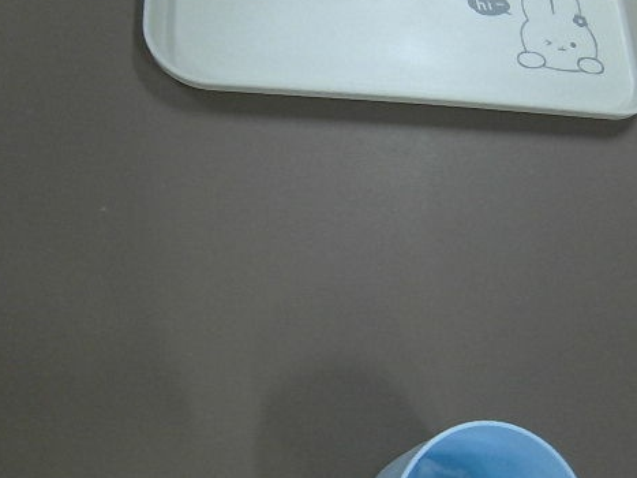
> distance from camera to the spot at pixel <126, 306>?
The spot at pixel <126, 306> sits about 298 mm away.
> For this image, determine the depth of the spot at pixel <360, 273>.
323 mm.
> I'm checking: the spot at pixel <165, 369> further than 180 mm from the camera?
yes
